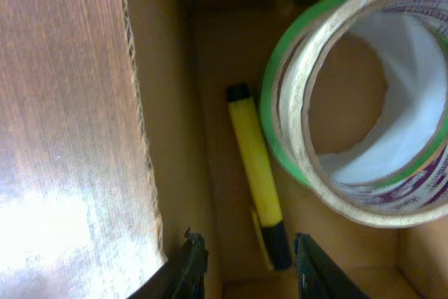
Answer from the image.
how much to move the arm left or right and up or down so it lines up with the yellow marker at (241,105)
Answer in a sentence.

Shift 0.6 centimeters left and 2.9 centimeters up.

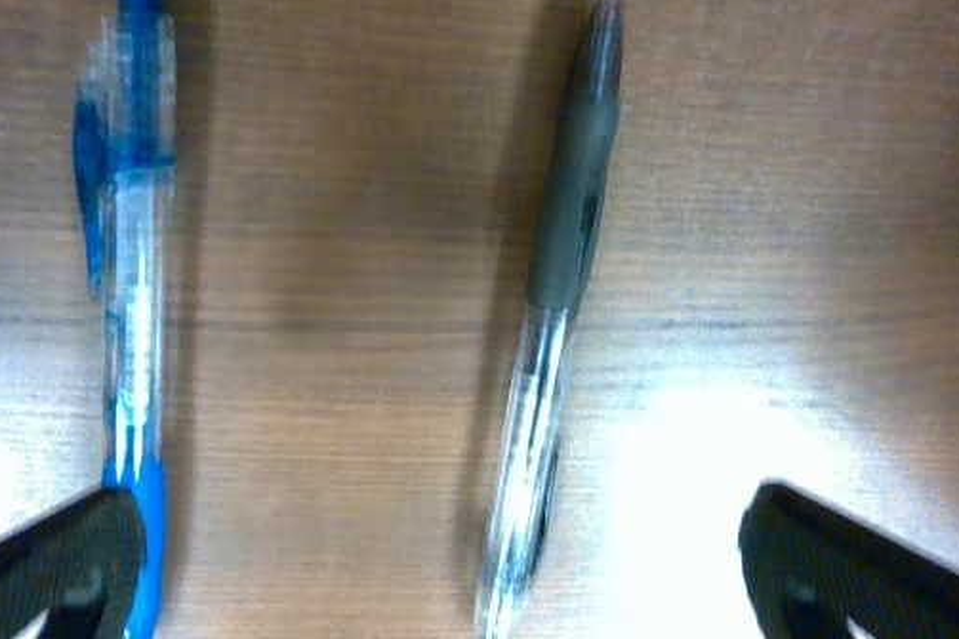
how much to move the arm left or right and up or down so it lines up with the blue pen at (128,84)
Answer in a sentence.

Shift 5.0 centimeters left and 6.0 centimeters up.

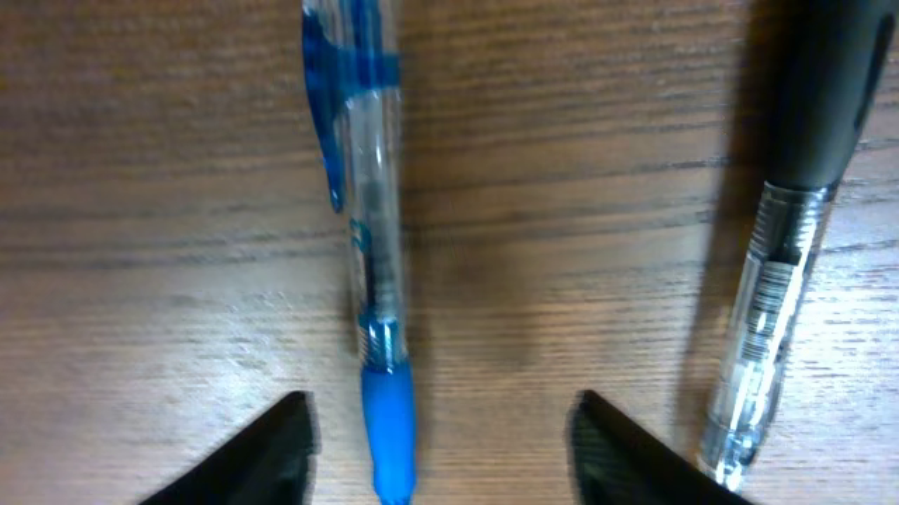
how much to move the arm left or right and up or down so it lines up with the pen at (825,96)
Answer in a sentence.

Shift 5.9 centimeters right and 6.3 centimeters up.

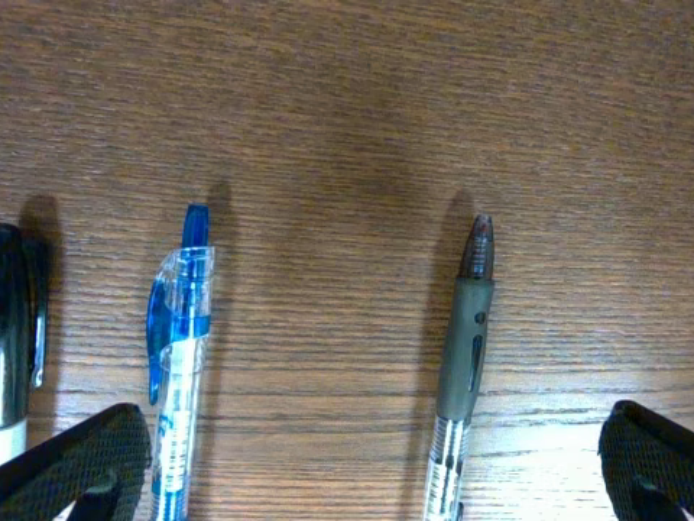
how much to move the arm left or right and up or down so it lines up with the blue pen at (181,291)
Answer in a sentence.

Shift 4.9 centimeters left and 1.4 centimeters up.

